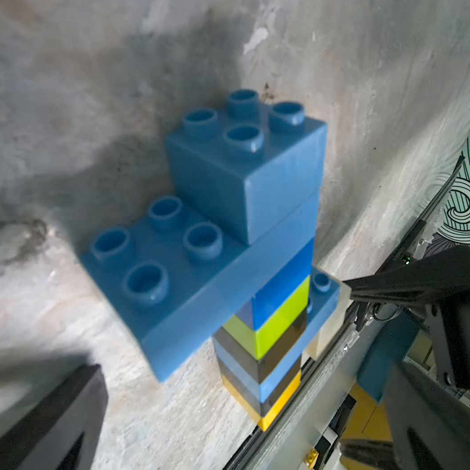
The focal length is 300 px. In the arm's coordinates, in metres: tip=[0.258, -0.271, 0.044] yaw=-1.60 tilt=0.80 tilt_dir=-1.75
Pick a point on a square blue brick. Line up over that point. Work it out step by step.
Square blue brick: at (277, 290)
Going straight down, the gripper lands at: (178, 309)
Gap right in the picture ≈ 0.020 m
Gap up in the picture ≈ 0.018 m
Picture right, in the arm's axes = (cos(yaw), sin(yaw)) = (cos(-1.60), sin(-1.60)) = (-0.029, -1.000)
Picture up, in the arm's axes = (-sin(yaw), cos(yaw)) = (1.000, -0.029)
Move = gap right × picture right + gap up × picture up = 0.020 × (-0.029, -1.000) + 0.018 × (1.000, -0.029) = (0.017, -0.021) m
New position = tip + move = (0.258, -0.271) + (0.017, -0.021) = (0.275, -0.292) m
Length of the move = √(0.017² + (-0.021)²) = 0.027 m
Lined up to begin with (within 0.02 m)? 0.027 ≥ 0.02, so no
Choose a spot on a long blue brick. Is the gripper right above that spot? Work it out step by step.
Long blue brick: at (175, 294)
Going straight down, the gripper lands at: (178, 309)
Gap right in the picture ≈ -0.014 m
Gap up in the picture ≈ 0.043 m
Picture right, in the arm's axes = (cos(yaw), sin(yaw)) = (cos(-1.60), sin(-1.60)) = (-0.029, -1.000)
Picture up, in the arm's axes = (-sin(yaw), cos(yaw)) = (1.000, -0.029)
Move = gap right × picture right + gap up × picture up = -0.014 × (-0.029, -1.000) + 0.043 × (1.000, -0.029) = (0.043, 0.013) m
New position = tip + move = (0.258, -0.271) + (0.043, 0.013) = (0.301, -0.258) m
Length of the move = √(0.043² + 0.013²) = 0.045 m
Lined up (within 0.02 m)? 0.045 ≥ 0.02, so no
